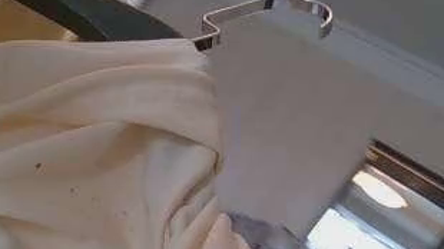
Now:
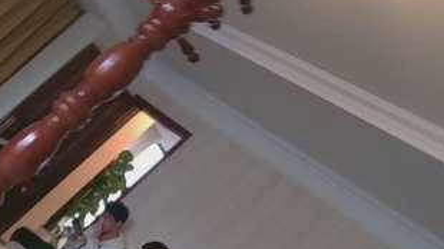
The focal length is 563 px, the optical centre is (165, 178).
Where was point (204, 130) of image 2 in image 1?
out of view
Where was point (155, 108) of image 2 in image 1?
out of view
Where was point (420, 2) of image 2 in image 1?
out of view
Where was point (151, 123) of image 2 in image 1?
out of view
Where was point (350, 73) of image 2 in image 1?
out of view
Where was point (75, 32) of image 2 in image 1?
out of view
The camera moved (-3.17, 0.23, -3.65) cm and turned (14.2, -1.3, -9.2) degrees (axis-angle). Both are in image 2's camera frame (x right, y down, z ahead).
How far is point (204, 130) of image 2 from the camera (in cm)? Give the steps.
In image 1: out of view, so can't triangulate
Estimated depth ≈ 519.1 cm
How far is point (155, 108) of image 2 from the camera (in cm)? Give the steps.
In image 1: out of view, so can't triangulate
Estimated depth ≈ 562.1 cm
